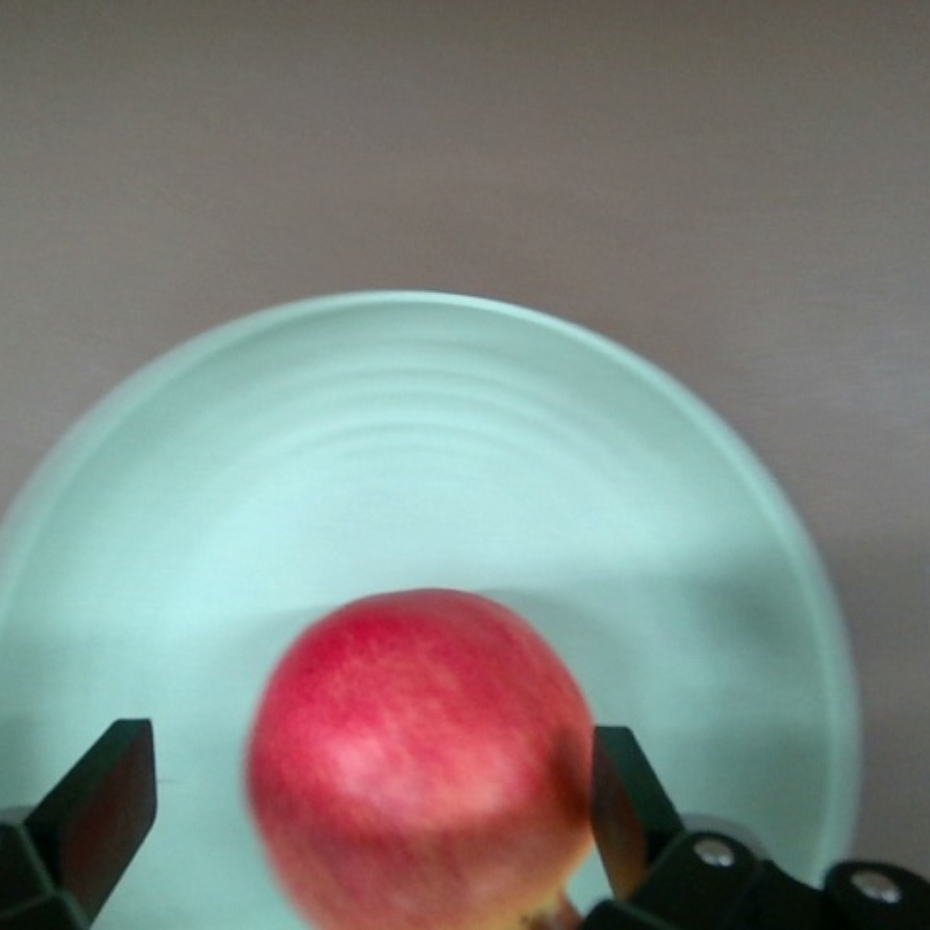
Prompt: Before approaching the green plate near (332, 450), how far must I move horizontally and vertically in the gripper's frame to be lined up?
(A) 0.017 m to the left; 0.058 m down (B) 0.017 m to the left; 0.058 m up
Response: B

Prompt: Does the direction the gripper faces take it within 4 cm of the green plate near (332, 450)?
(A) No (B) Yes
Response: A

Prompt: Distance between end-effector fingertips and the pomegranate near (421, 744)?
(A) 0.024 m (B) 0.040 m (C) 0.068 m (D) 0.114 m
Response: A

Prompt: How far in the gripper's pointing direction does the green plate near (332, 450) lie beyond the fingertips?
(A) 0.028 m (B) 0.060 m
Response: B

